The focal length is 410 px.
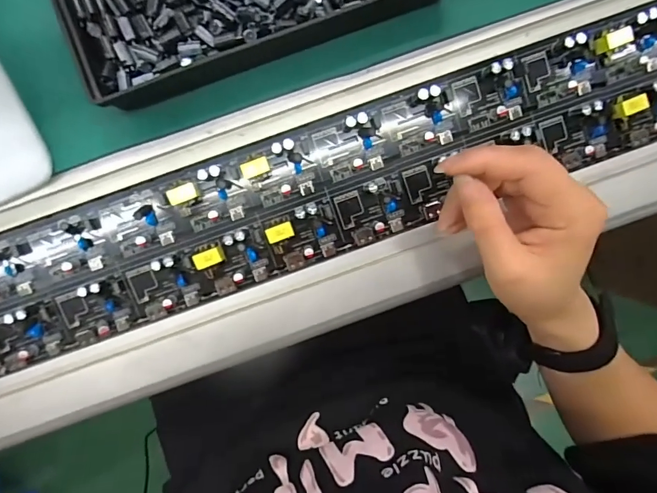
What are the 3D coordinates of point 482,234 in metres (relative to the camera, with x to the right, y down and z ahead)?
(0.084, -0.007, 0.225)

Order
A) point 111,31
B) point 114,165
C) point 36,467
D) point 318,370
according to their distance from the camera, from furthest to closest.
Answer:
point 36,467, point 318,370, point 114,165, point 111,31

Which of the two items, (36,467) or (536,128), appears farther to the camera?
(36,467)

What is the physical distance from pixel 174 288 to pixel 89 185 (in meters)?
0.089

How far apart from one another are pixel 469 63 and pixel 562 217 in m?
0.132

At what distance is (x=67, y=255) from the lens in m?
0.286

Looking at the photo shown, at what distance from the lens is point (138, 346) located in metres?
0.289

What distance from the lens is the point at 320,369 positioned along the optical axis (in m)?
0.464

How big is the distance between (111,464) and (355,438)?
3.709ft

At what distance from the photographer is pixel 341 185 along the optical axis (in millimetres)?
293

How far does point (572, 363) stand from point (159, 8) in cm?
35.2

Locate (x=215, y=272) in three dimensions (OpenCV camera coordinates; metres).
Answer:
(-0.080, 0.018, 0.293)

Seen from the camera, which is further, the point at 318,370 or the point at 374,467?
the point at 318,370

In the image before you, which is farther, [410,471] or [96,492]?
[96,492]

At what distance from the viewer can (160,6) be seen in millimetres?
244

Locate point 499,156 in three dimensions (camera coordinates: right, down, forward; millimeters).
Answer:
(86, -45, 209)

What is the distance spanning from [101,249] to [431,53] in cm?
26.3

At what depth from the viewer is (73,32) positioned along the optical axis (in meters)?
0.229

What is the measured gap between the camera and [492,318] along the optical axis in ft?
1.018

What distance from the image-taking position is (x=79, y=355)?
29.2cm

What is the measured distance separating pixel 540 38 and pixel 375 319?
0.302 meters

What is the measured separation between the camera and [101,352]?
0.292 metres

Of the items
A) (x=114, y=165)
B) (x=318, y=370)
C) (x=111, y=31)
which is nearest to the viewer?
(x=111, y=31)
